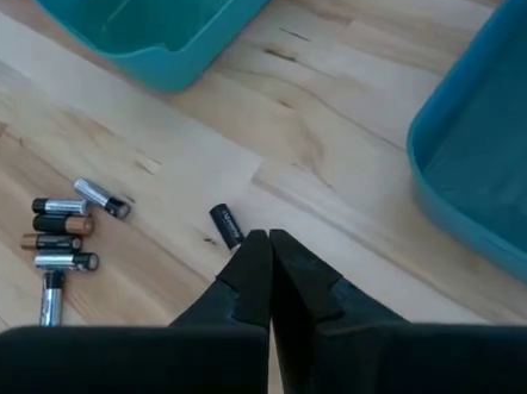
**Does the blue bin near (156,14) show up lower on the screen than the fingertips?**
No.

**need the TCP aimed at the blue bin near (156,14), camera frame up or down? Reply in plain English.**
Seen from the hand camera, aiming at the blue bin near (156,14) calls for a shift up.

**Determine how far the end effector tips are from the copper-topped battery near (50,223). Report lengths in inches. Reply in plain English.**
The copper-topped battery near (50,223) is located 9.7 in from the end effector's fingertips.

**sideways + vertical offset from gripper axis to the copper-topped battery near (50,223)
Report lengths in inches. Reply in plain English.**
The sideways and vertical offset from the gripper's axis to the copper-topped battery near (50,223) is 6.0 in to the left and 3.2 in down.

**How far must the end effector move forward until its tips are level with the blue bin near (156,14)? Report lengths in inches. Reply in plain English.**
To be level with the blue bin near (156,14), the gripper must still advance 11.2 in.

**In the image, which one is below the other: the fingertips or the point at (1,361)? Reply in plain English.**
In the image, the point at (1,361) is below the fingertips.

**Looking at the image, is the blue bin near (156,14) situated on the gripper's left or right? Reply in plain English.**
For alignment with the blue bin near (156,14), the direction of travel is left.

